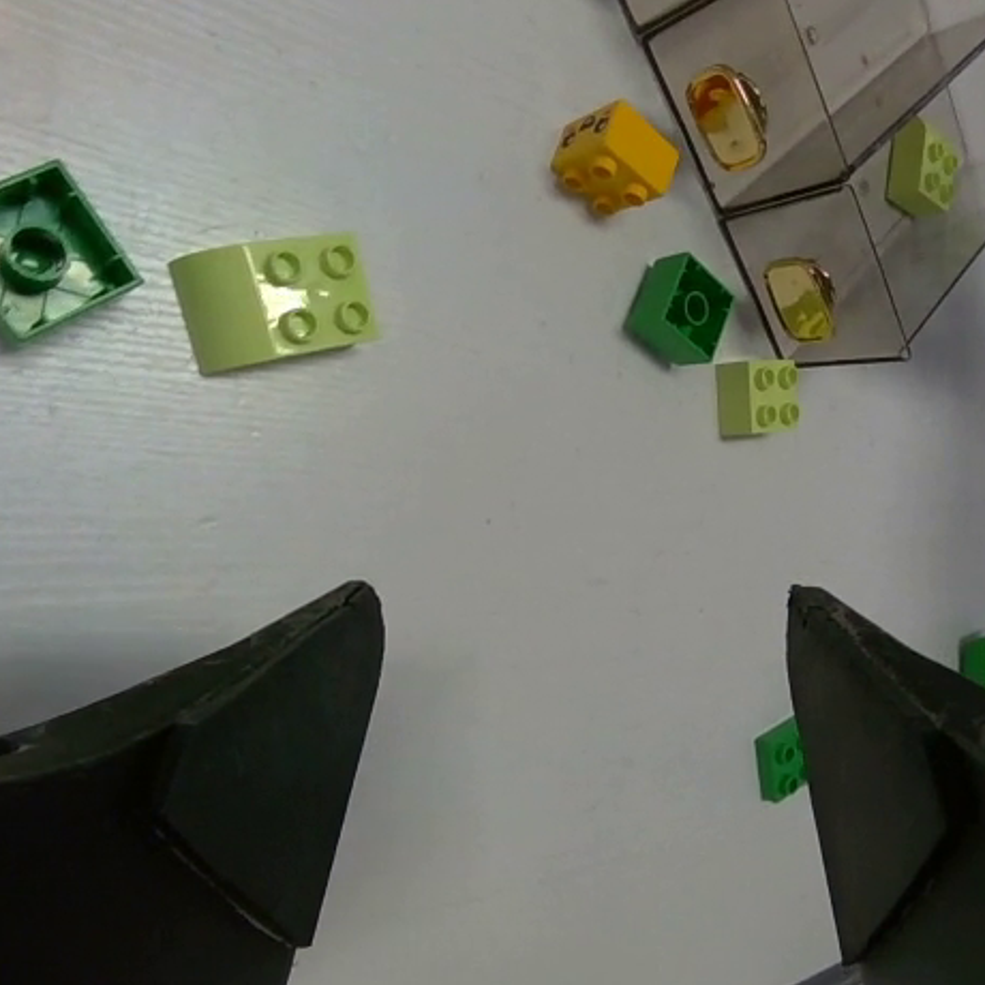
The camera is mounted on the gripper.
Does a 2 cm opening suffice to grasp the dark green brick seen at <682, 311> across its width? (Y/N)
N
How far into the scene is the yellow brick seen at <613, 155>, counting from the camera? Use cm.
About 29.2 cm
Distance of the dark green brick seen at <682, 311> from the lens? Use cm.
About 33.0 cm
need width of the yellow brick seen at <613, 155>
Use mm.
About 41 mm
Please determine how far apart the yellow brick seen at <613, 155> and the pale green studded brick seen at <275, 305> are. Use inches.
About 5.1 in
